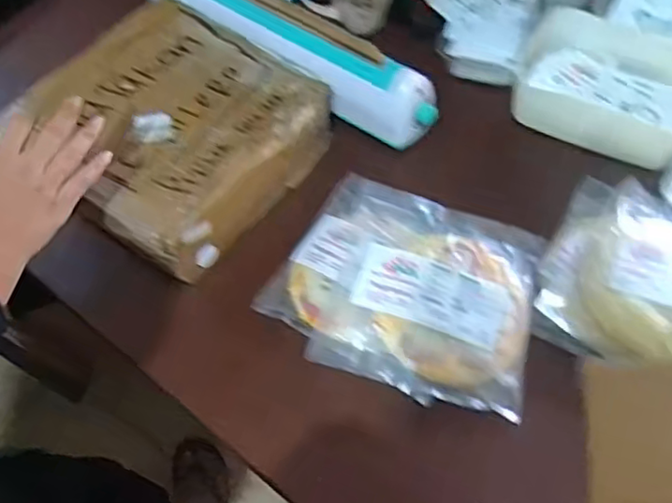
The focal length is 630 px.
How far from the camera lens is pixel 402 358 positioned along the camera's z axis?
59.3 cm

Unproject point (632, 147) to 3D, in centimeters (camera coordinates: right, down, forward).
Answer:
(33.8, -11.9, 71.3)

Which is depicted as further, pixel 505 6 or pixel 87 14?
pixel 87 14

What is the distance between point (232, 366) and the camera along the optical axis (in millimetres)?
653

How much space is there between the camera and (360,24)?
32.09 inches

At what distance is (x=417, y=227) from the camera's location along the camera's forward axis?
0.66 m

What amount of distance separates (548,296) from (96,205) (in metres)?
0.45

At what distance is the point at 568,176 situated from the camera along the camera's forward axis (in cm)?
73.8

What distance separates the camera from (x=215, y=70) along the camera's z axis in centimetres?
73.6

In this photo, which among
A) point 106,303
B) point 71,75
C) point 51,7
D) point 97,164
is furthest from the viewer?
point 51,7

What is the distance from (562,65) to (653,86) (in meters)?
0.11

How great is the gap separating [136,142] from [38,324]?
0.77 meters

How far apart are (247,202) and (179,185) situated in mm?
76

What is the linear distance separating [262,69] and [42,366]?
0.93 m

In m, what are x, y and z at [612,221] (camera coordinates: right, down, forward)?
(0.283, -0.031, 0.638)

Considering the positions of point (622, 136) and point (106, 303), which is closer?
point (106, 303)

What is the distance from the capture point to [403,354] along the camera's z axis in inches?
23.33

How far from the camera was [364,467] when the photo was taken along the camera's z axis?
63.9 centimetres

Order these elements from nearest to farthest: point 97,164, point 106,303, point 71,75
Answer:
1. point 97,164
2. point 106,303
3. point 71,75

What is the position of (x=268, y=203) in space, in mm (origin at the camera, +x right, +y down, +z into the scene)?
(-76, -54, 720)

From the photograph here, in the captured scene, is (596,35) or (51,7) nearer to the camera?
(596,35)

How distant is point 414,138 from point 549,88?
0.17 meters

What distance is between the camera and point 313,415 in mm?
639
